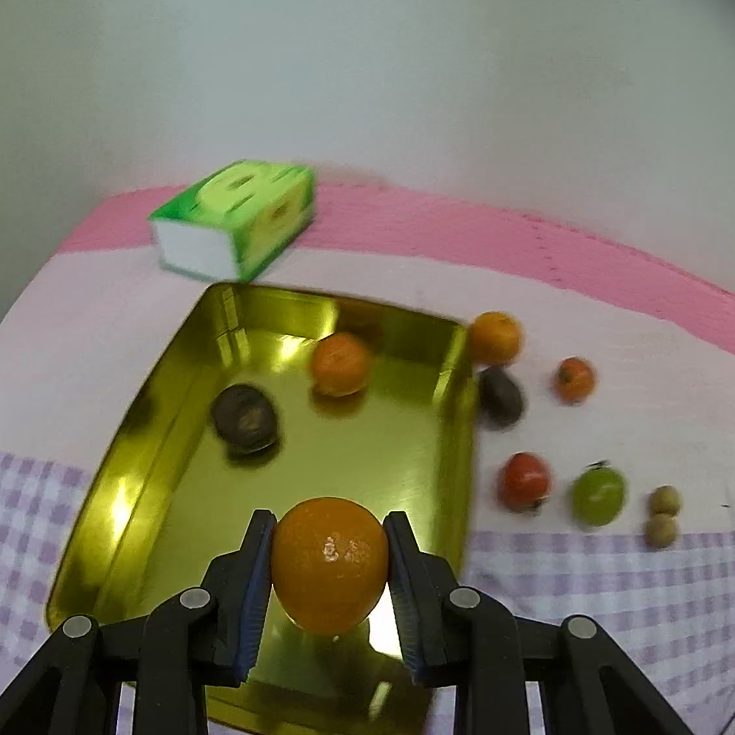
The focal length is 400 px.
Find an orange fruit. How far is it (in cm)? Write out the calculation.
Location: (341, 361)
Edge pixels: (341, 332), (341, 396)
Span in pixels = 396 - 332 = 64 px
Real span ≈ 4.0 cm
Depth = focal length × real span / span in pixels = 400 × 4.0 / 64 = 25.0 cm
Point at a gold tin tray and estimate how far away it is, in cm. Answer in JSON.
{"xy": [168, 501], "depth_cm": 21.9}
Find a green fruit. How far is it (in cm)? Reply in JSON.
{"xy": [598, 490], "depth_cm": 19.4}
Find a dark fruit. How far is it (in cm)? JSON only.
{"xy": [501, 396], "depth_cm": 23.2}
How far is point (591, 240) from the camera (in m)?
0.399
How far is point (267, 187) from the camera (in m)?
0.301
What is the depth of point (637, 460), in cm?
23.7
